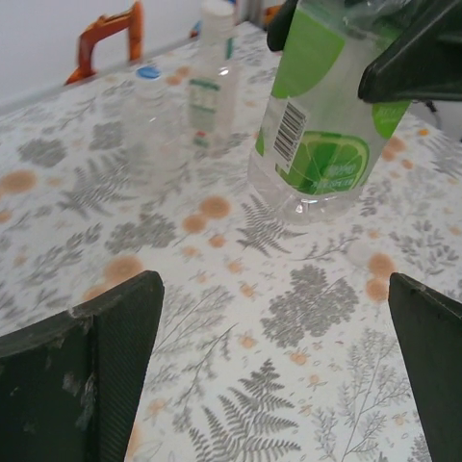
### For an observer opposite the camera and looking at it, does the white cap at 219,23 appear to the right of the labelled bottle at 322,139? Answer in JSON.
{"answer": "yes"}

### If a tracker's offset is estimated x minus true x (rightward positive), and it put the estimate on the white cap at 219,23 when the truth was the labelled bottle at 322,139, is the offset positive or negative? Answer in JSON.
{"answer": "negative"}

### Which wording, closer to or farther from, turns 'the white cap at 219,23 is ___ the lens than the labelled bottle at 322,139' into a correct statement? Answer in JSON.
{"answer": "farther from"}

### Were the two exactly the same model, which would appear tinier in this gripper's view, the labelled bottle at 322,139 or the white cap at 219,23? Answer in JSON.
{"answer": "the white cap"}

### In a top-to-bottom list of what's in the photo, would the white cap at 219,23 be placed ahead of the labelled bottle at 322,139? Answer in JSON.
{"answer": "yes"}

